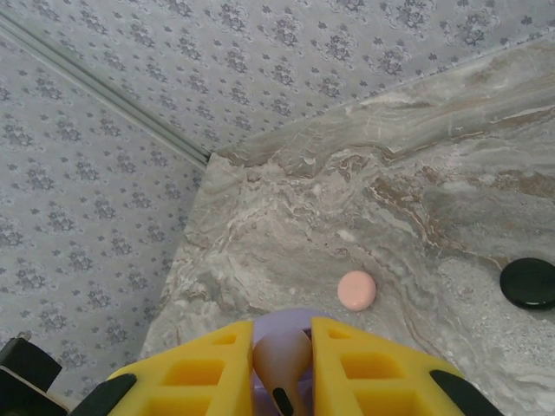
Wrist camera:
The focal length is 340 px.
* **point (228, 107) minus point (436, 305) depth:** 36 cm
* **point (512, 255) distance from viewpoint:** 34 cm
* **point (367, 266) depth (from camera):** 44 cm
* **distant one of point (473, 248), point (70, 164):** Point (70, 164)
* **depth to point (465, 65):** 48 cm
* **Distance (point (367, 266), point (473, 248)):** 13 cm
